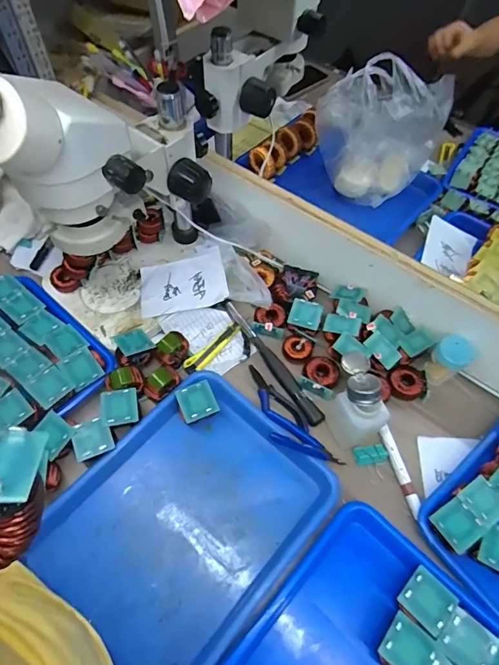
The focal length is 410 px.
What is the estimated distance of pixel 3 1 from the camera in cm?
109.4

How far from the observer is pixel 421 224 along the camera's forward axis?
78.7 centimetres

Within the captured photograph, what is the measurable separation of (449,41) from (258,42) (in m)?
0.48

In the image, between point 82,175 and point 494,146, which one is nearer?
point 82,175

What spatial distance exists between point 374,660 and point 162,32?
1.04 metres

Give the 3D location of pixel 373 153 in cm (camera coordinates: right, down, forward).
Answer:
(21.6, -31.2, 72.2)

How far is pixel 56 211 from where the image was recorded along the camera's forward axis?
442mm

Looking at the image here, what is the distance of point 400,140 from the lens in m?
0.73

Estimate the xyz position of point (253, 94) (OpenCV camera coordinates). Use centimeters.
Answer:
(0.7, -37.6, 65.3)

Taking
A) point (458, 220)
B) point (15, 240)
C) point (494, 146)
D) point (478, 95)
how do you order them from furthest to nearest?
point (478, 95), point (494, 146), point (458, 220), point (15, 240)

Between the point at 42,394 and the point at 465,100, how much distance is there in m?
1.36

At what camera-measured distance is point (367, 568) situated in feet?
1.58

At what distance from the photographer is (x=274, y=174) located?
0.78 m

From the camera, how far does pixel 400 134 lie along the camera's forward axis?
72.5 centimetres

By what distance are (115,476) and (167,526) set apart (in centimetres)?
9.0

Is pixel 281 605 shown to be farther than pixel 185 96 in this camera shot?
No

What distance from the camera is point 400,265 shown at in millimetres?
567

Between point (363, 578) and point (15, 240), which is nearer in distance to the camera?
point (363, 578)

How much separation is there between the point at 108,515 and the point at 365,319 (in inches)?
16.95

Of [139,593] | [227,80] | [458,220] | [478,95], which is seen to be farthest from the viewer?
[478,95]

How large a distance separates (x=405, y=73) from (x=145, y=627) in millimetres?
840

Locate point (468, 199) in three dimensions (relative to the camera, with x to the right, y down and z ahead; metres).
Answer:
(0.420, -0.256, 0.795)

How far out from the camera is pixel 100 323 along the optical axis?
615 millimetres
